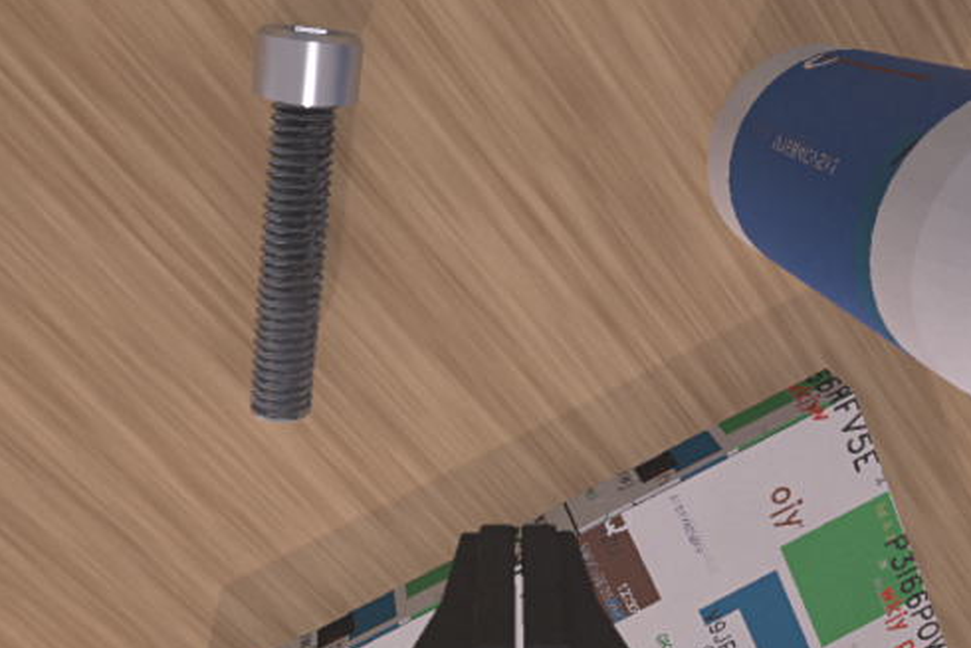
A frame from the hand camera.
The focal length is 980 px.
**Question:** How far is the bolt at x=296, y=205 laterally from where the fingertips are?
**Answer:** left: 5 cm

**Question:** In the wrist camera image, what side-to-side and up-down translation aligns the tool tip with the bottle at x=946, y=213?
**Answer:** right: 7 cm, up: 6 cm

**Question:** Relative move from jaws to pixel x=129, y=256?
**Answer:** left: 10 cm, up: 4 cm, forward: 8 cm

